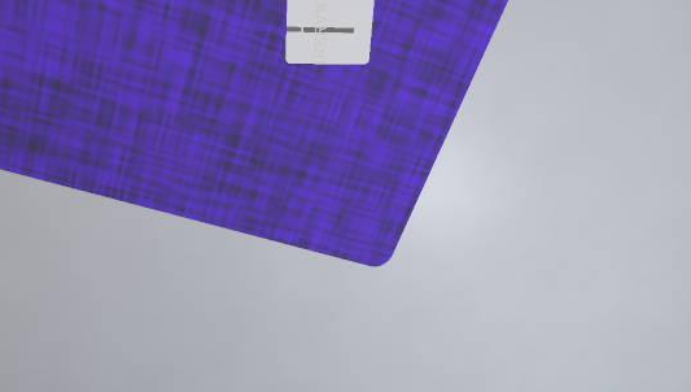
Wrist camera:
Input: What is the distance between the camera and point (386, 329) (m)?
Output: About 0.45 m from the camera.
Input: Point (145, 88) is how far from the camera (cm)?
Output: The depth is 34 cm.
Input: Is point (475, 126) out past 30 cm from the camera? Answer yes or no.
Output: yes
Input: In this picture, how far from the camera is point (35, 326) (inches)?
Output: Somewhere near 15 in.
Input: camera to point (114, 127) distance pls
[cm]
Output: That's 35 cm.
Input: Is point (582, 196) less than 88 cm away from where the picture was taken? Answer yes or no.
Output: yes
